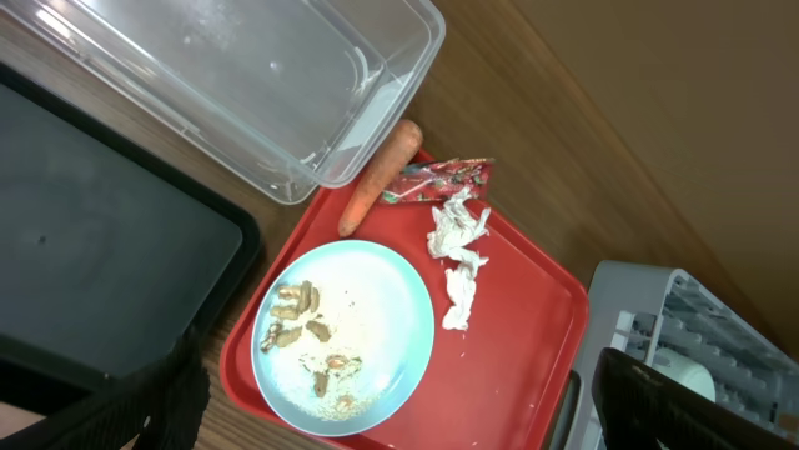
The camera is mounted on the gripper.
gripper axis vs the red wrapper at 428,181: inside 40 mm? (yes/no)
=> No
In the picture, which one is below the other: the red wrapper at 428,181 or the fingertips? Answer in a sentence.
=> The fingertips appear below the red wrapper at 428,181 in the picture.
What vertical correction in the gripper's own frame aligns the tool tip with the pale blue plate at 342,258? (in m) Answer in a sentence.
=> In the tool frame, the vertical correction needed to align with the pale blue plate at 342,258 is 0.130 m down.
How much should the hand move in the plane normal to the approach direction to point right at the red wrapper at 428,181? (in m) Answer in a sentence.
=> To center the red wrapper at 428,181 on the tool axis, the gripper moves 0.030 m right and 0.077 m down.
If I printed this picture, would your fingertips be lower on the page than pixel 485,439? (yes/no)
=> No.
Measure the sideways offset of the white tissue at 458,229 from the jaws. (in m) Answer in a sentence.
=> For the fingers to line up with the white tissue at 458,229, the hand should shift 0.064 m right.
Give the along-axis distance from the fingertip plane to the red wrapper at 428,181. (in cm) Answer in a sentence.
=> The remaining forward travel before the fingers are even with the red wrapper at 428,181 is 34.2 cm.
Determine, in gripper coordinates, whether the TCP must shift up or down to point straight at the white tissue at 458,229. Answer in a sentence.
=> To aim directly at the white tissue at 458,229, the end effector must shift, in its own frame, down.
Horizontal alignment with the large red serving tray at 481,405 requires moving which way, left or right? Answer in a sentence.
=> The lateral correction needed for the large red serving tray at 481,405 is to the right.
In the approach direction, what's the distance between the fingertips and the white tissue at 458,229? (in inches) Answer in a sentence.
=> To be level with the white tissue at 458,229, the gripper must still advance 13.0 in.
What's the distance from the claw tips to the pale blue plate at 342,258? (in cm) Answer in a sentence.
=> Right now, the pale blue plate at 342,258 is 30.6 cm from the gripper tips.
